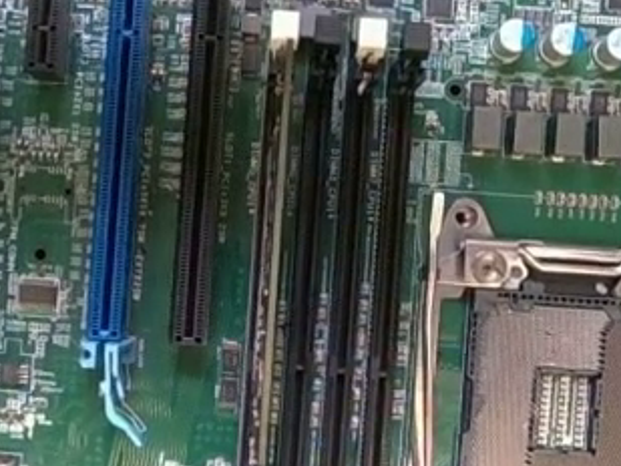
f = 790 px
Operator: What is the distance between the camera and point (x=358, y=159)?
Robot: around 202 millimeters
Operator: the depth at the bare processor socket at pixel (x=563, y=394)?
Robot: around 205 millimeters
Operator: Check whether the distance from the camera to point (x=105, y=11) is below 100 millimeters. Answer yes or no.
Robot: no
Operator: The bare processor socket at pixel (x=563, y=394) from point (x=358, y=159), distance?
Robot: around 78 millimeters
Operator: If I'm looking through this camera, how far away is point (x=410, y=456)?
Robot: around 199 millimeters
